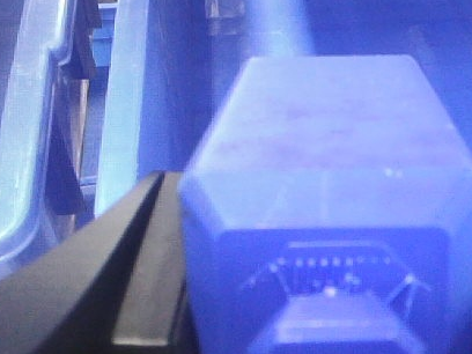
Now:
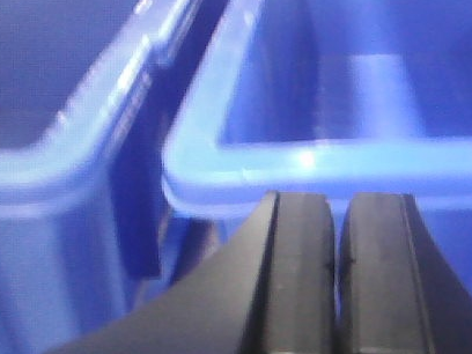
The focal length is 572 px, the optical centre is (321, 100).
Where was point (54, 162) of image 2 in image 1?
[1, 225]
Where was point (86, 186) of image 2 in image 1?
[30, 236]
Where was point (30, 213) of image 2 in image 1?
out of view
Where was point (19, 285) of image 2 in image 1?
out of view
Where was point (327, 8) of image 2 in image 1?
out of view
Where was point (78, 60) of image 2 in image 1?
out of view
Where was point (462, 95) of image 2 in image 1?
out of view
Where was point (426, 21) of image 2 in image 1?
out of view
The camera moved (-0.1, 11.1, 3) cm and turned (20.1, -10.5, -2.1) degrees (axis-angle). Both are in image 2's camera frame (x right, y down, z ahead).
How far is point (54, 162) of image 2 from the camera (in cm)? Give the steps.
Match in image 1: (1, 225)
Lens distortion: small
With the camera's turn undone = (1, 225) rotated by (-20.1, 10.5, 2.1) degrees = (85, 429)
Shift in y = 429 − 162 = 267 px
Pixels from centre = 429 − 100 = 329 px
Depth = (focal length × move down − pixels from centre × move ahead) / shift = (572 × 11.1 − 329 × 3) / 267 = (6349.2 − 987) / 267 = 5362.2 / 267 = 20.1 cm
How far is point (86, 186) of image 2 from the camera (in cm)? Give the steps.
Match in image 1: (30, 236)
Lens distortion: small
With the camera's turn undone = (30, 236) rotated by (-20.1, 10.5, 2.1) degrees = (111, 446)
Shift in y = 446 − 186 = 260 px
Pixels from centre = 446 − 100 = 346 px
Depth = (focal length × move down − pixels from centre × move ahead) / shift = (572 × 11.1 − 346 × 3) / 260 = (6349.2 − 1038) / 260 = 5311.2 / 260 = 20.4 cm
